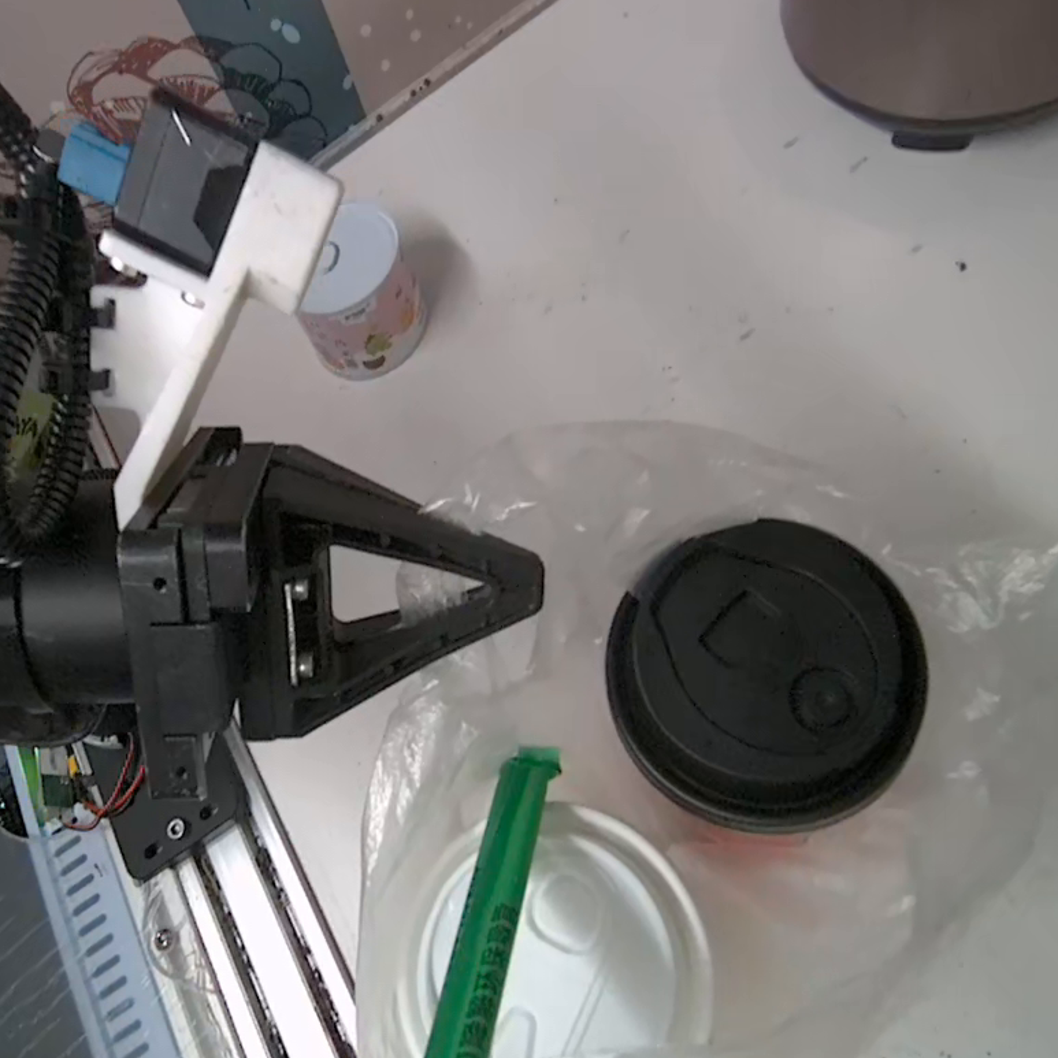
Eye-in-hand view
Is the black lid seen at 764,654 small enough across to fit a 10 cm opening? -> yes
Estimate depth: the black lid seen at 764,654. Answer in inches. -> about 10.3 in
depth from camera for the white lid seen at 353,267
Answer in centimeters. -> about 51.7 cm
